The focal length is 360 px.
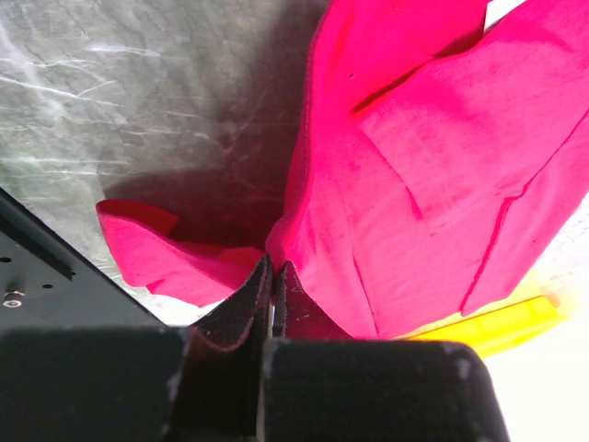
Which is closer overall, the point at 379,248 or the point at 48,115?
the point at 48,115

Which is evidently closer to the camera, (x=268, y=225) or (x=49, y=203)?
(x=49, y=203)

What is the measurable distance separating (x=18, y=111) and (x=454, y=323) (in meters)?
0.813

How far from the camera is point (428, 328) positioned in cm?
73.6

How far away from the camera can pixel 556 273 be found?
25.90 inches

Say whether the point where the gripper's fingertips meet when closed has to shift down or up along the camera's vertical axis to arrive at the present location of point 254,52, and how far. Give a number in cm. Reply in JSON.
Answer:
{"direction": "up", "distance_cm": 9.6}

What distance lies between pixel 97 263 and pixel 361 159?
0.204 metres

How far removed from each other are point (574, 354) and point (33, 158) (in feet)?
3.280

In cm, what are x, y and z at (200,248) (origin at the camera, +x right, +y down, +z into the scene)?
(-6.5, 1.7, 25.4)

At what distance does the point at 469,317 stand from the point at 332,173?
67.3cm

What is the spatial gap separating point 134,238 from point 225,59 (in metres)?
0.132

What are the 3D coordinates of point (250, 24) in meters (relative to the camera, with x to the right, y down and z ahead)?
(-0.018, -0.085, 0.154)

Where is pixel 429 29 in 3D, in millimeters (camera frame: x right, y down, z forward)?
(66, -94, 173)

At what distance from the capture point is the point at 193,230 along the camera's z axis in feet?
0.853

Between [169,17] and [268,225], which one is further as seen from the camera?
[268,225]

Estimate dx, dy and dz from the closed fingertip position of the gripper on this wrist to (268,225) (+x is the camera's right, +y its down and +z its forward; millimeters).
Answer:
(-13, -16, 130)

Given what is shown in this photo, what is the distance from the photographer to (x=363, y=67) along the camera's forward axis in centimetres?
18.1

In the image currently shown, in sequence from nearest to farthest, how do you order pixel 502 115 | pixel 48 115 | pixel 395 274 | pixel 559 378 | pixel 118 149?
pixel 48 115 < pixel 118 149 < pixel 502 115 < pixel 395 274 < pixel 559 378

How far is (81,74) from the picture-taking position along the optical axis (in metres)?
0.152

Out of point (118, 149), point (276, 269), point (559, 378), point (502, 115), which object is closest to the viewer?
point (276, 269)

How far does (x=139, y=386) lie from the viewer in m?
0.030

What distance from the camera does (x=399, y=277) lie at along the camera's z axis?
0.441 m

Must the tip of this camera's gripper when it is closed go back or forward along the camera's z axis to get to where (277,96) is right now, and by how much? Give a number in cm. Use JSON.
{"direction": "forward", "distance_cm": 3.7}

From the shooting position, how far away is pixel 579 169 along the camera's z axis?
0.329 m

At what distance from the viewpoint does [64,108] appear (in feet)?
0.531

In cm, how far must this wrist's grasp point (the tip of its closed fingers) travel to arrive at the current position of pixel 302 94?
9.5

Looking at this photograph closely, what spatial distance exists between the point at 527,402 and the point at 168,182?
103.7 cm
